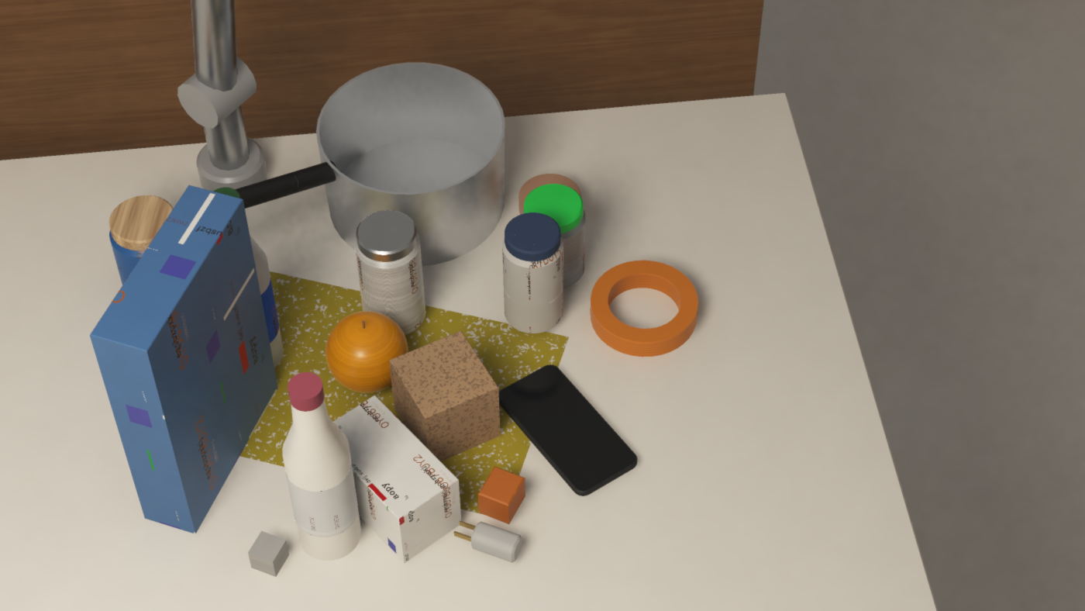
the bottle @ <319, 474>–the jar @ <533, 273> distance - 0.33 m
lens-to-jar @ <533, 273> distance - 1.86 m
the bottle @ <319, 474> range from camera - 1.66 m
proximity winner the point at <501, 88> vs the phone @ <567, 429> - The phone @ <567, 429>
distance from the point at <422, 439> to the phone @ <567, 429> - 0.15 m
the point at <422, 439> distance from lens - 1.81 m
